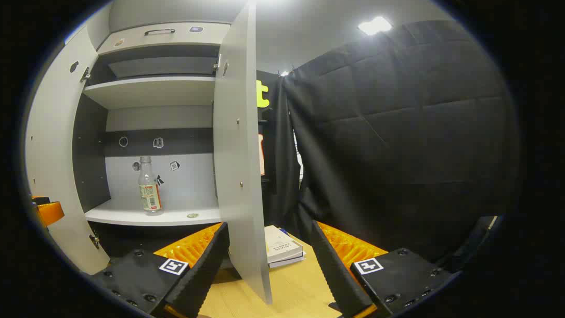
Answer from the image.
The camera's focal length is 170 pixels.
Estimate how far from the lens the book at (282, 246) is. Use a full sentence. The distance between the camera and the book at (282, 246) comes out to 55.4cm.
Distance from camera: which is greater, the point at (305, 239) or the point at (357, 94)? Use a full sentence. In this photo, of the point at (305, 239) and the point at (357, 94), the more distant one is the point at (305, 239).
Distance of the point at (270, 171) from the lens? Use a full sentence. The distance between the lens and the point at (270, 171) is 110.5cm.
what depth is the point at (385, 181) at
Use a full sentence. The depth of the point at (385, 181) is 67.0cm.
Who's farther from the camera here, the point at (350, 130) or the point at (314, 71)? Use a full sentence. Of the point at (350, 130) and the point at (314, 71), the more remote from the camera is the point at (314, 71).
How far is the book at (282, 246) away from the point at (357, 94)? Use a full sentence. The estimated distance from the point at (357, 94) to the book at (282, 246) is 88.9cm.
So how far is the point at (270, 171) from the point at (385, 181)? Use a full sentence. The direct distance between the point at (270, 171) and the point at (385, 181) works out to 71.6cm.
